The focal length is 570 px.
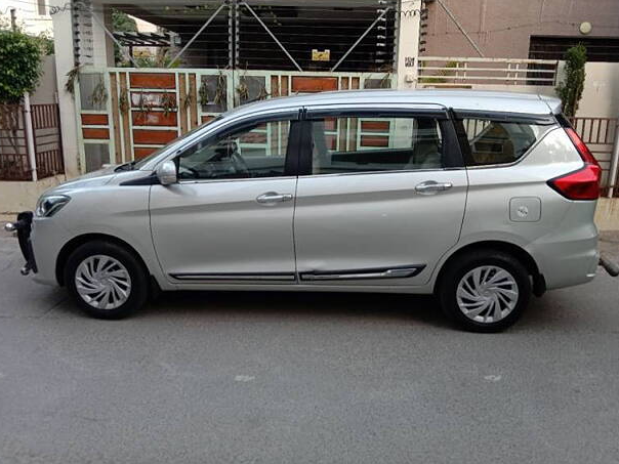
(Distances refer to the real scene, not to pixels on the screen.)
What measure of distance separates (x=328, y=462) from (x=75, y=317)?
9.35ft

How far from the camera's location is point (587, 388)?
3.71 m

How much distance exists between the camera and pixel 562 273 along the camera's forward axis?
442 cm

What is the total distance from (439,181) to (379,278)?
88 centimetres

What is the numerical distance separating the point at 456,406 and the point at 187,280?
234 cm

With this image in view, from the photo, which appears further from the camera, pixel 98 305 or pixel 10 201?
pixel 10 201

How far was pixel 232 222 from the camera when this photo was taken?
4.49 meters

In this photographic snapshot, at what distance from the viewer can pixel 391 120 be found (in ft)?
15.1

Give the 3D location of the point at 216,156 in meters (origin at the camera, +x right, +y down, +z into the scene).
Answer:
(-0.74, -0.61, 4.60)

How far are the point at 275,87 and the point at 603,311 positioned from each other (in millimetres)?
6152

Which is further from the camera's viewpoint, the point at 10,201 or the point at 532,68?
the point at 532,68

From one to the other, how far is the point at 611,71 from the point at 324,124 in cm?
626

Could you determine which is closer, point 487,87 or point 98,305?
point 98,305

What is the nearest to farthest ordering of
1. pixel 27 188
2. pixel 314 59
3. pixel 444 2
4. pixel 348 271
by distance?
pixel 348 271 → pixel 27 188 → pixel 314 59 → pixel 444 2

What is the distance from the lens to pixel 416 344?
14.3 feet

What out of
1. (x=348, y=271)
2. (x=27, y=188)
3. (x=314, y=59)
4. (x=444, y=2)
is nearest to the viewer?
(x=348, y=271)

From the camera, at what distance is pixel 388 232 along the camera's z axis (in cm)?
442

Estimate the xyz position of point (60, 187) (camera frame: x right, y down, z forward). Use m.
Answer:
(-2.07, -0.37, 4.79)

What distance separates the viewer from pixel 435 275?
4522 millimetres

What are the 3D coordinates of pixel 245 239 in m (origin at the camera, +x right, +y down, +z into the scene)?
(-0.50, 0.06, 4.52)

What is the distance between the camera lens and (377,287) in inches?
181

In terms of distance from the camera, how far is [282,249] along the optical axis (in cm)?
453

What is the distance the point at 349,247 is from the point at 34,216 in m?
2.65
